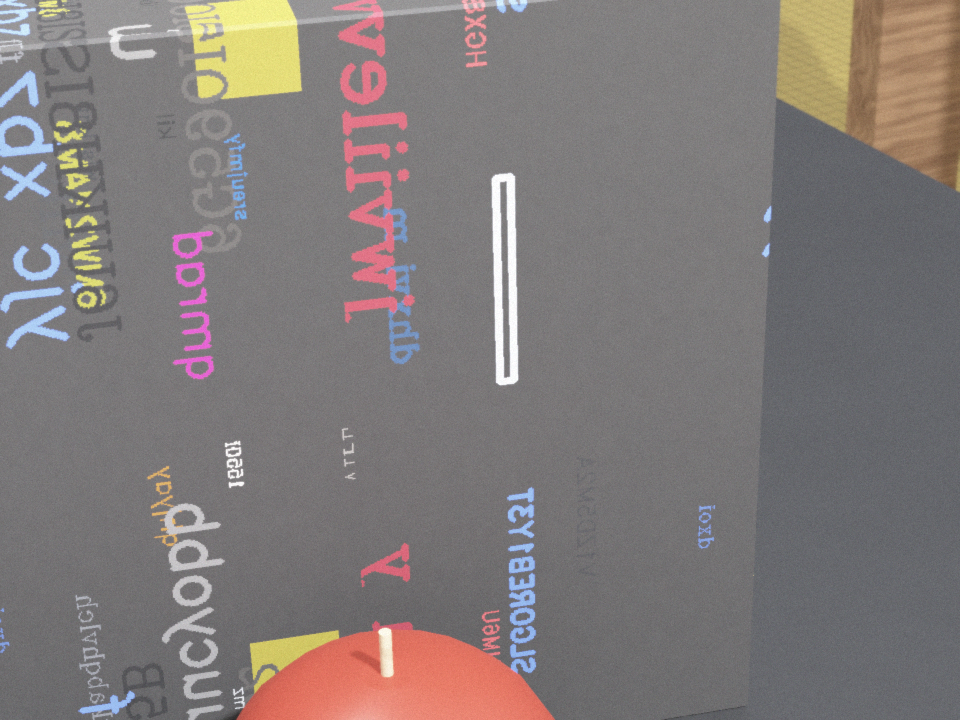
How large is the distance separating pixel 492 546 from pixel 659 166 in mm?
98

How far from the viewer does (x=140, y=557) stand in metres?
0.45

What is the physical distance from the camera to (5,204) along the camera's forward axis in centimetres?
40.4

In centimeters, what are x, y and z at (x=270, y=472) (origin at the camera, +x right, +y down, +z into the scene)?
(-4.6, 2.5, 44.5)

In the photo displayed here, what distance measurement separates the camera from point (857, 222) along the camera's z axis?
30.35 inches

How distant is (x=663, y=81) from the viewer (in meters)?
0.42

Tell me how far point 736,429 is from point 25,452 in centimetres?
16.1

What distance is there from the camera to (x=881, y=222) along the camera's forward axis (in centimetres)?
77.0

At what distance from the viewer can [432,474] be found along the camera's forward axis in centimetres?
45.5

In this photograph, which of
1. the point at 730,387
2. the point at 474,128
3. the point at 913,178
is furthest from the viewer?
the point at 913,178

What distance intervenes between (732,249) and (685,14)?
56mm

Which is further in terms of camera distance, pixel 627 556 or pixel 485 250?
pixel 627 556

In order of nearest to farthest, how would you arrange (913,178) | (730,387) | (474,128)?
1. (474,128)
2. (730,387)
3. (913,178)

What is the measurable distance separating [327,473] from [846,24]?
355.7cm

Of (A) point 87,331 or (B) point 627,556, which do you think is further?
(B) point 627,556

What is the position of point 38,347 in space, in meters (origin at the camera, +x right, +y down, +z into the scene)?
(-0.092, -0.003, 0.419)

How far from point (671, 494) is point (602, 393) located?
1.34 inches

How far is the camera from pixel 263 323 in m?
0.43

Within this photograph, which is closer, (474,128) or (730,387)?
(474,128)

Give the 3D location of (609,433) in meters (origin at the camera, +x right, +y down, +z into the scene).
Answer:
(0.030, 0.017, 0.461)

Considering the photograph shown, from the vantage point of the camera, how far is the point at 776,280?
0.73 metres

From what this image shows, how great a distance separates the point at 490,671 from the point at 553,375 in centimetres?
7.2

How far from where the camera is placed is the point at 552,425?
1.497 feet
